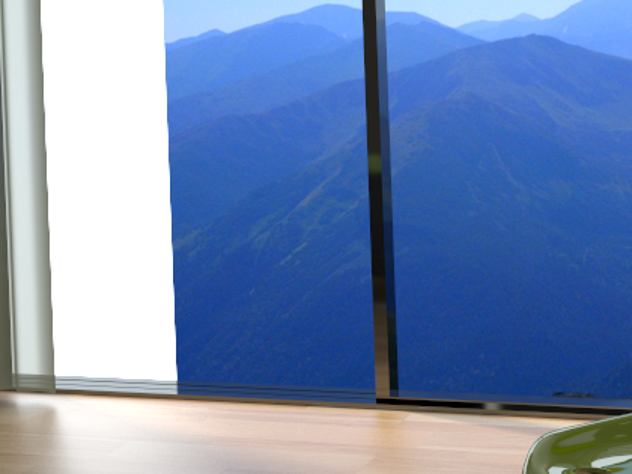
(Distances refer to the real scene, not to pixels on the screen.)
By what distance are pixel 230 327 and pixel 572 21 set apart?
3.42 m

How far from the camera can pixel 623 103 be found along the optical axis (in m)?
9.85

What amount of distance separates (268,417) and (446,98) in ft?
21.1

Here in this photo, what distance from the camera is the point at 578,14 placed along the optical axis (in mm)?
9872

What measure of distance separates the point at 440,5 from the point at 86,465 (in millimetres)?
7172

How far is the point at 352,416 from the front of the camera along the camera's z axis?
13.1 feet

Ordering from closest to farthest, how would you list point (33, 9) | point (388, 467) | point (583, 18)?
point (388, 467), point (33, 9), point (583, 18)

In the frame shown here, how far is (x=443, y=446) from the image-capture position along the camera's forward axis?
3.62 metres

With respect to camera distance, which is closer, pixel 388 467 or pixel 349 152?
pixel 388 467

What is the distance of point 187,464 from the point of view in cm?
347

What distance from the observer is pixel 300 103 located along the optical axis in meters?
10.2

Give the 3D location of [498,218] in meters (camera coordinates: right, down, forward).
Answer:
(1.36, -0.14, 10.14)

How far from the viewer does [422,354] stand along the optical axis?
1034 centimetres

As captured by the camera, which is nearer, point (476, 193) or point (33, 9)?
point (33, 9)

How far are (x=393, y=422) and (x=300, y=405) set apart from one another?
370 mm

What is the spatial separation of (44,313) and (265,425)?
88 cm

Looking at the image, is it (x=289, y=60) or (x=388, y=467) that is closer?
(x=388, y=467)

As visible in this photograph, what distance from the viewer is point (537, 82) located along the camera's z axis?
9990 millimetres

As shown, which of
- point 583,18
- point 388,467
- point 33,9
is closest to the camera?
point 388,467

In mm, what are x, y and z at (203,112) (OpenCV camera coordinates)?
(-854, -951, 10107)

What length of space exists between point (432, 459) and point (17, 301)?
60.8 inches

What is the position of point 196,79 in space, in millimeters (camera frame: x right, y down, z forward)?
(-910, -1202, 10076)

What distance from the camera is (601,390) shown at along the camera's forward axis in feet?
33.1
